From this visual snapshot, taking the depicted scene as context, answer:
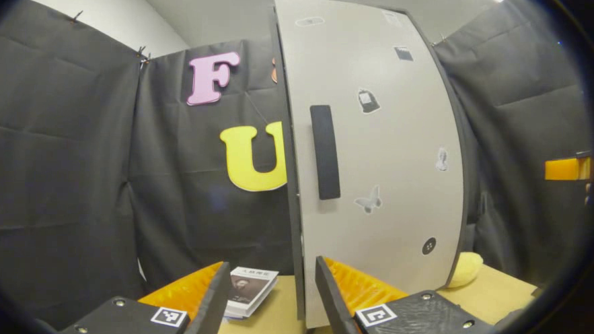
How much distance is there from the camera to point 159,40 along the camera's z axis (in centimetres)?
150.8

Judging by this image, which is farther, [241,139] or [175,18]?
[175,18]

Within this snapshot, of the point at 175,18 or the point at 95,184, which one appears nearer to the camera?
the point at 95,184

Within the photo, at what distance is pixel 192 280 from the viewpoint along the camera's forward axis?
0.104 meters

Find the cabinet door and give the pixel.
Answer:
(380, 155)

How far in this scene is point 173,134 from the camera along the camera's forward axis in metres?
0.900

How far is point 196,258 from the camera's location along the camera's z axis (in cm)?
85.2

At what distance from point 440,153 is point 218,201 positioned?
838 millimetres

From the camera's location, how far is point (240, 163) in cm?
89.5

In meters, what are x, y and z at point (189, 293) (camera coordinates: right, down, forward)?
(-0.056, 0.081, 0.089)

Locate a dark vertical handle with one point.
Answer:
(325, 152)

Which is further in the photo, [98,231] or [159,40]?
[159,40]

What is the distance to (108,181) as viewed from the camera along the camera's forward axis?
0.690 m

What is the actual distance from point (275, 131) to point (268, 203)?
1.155 feet

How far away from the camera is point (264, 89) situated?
0.956m

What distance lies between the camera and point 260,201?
2.921ft

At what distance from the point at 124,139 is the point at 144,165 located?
192mm

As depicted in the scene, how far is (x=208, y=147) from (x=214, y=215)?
34.8cm

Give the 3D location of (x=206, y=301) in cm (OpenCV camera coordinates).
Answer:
(-4.3, 8.0, 8.4)

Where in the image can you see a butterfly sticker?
(366,201)
